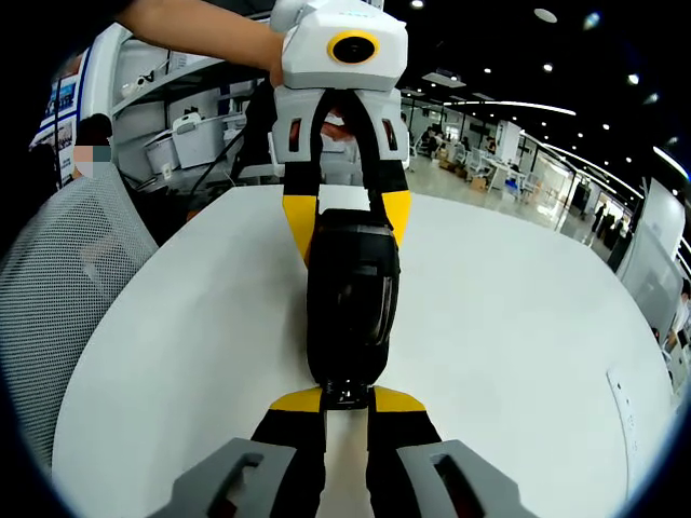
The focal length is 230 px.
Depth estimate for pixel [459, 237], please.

0.319 metres.

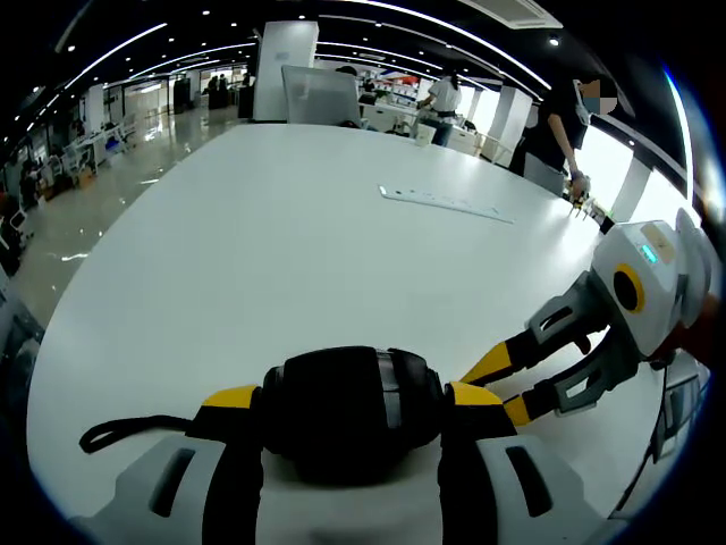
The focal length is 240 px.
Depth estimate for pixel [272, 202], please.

0.322 metres.

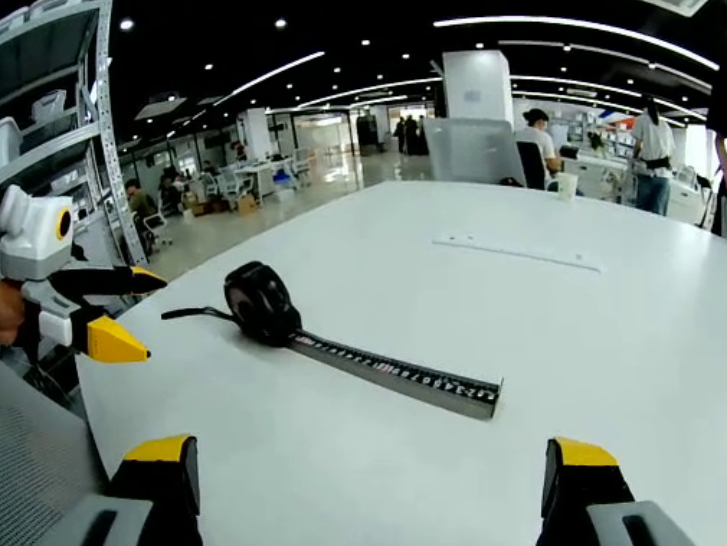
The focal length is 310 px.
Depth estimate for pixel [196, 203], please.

4.934 metres.

